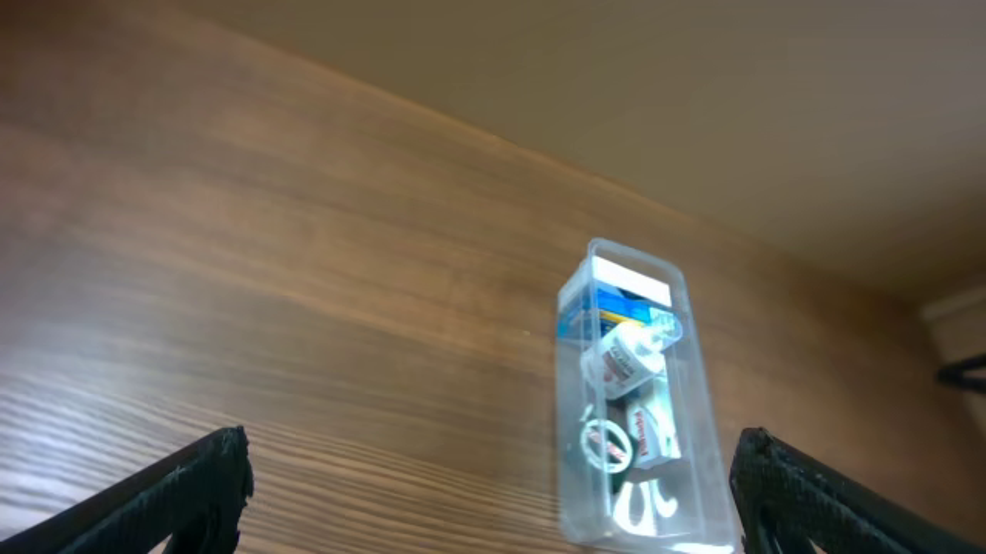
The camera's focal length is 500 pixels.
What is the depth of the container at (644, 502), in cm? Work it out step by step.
Actual span: about 15.3 cm
Opposite edges: (557, 398), (708, 395)
Span in pixels = sqrt((708 - 557)^2 + (398 - 395)^2) = 151 px
Depth = focal length * actual span / span in pixels = 500 * 15.3 / 151 = 50.7 cm
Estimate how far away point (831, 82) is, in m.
0.66
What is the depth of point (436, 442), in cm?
47.4
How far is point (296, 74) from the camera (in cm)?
68.4
